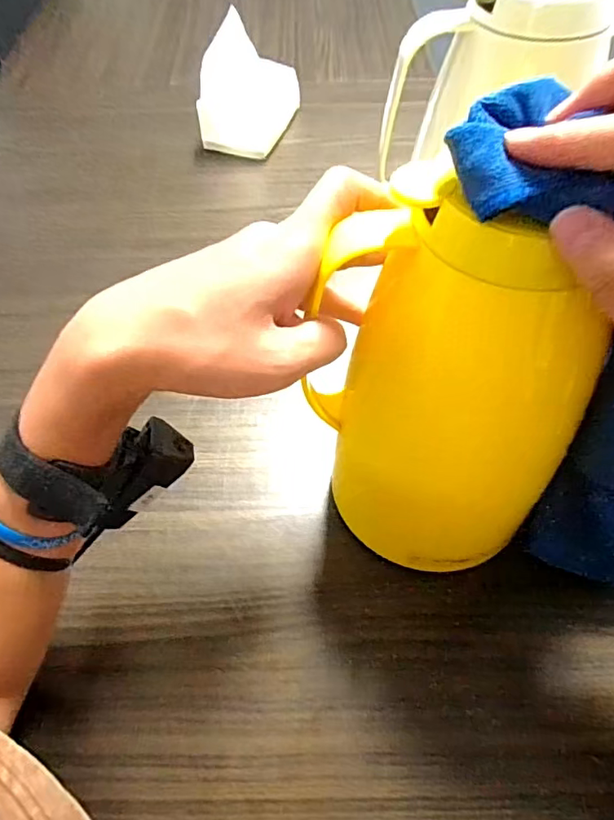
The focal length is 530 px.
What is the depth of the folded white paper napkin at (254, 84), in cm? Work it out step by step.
Endpoints: (232, 4), (232, 156)
Physical span ~ 19.9 cm
Span in the image = 156 - 4 = 152 px
Distance = focal length * physical span / span in the image = 530 * 19.9 / 152 = 69.4 cm
